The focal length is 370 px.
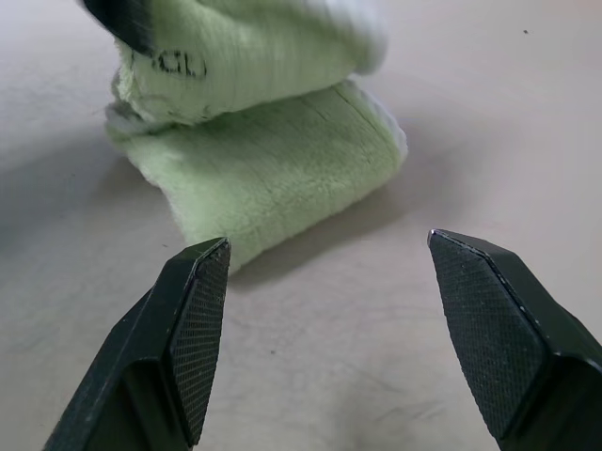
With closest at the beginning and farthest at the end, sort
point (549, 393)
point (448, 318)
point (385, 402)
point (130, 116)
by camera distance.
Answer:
point (549, 393), point (448, 318), point (385, 402), point (130, 116)

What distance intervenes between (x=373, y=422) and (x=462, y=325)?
2.58 inches

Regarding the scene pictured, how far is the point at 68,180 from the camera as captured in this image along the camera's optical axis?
0.21 m

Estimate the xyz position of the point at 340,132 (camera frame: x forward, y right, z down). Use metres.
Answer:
(0.180, 0.021, -0.045)

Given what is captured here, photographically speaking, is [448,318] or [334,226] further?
[334,226]

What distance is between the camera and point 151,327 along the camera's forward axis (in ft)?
0.21

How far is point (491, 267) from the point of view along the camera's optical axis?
7.4 centimetres

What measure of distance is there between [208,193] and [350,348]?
0.285 ft

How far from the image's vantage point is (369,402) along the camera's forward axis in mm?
133

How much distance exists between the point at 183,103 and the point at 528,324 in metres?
0.14

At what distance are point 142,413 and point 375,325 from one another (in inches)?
4.09

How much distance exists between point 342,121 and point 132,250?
0.392 ft

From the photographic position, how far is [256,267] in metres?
0.16

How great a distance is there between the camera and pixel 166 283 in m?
0.07

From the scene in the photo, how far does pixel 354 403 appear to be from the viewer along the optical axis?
0.13 meters

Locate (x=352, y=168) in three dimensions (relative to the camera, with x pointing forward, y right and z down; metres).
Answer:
(0.172, 0.026, -0.026)

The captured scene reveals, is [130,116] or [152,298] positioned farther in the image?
[130,116]

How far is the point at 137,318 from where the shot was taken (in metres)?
0.07

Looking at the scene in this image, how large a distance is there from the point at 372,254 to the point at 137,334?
12.0 cm

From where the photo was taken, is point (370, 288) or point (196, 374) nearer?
point (196, 374)

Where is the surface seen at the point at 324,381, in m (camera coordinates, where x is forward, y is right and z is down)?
(0.139, 0.010, 0.059)

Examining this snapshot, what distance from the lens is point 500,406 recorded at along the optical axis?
2.70 inches

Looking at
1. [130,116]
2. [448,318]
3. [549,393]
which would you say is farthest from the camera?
[130,116]
